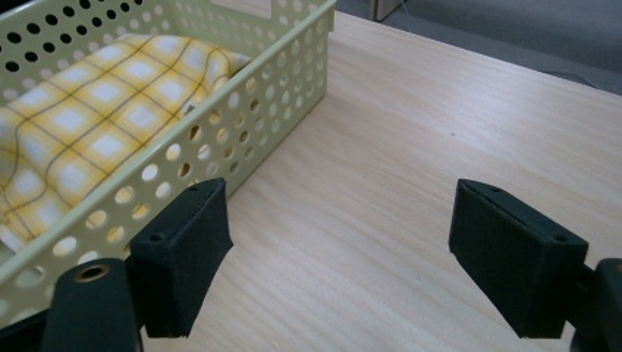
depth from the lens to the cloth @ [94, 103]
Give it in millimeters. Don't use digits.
Two hundred fifteen millimetres.
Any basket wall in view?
Yes.
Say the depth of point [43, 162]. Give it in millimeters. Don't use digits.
Two hundred one millimetres.
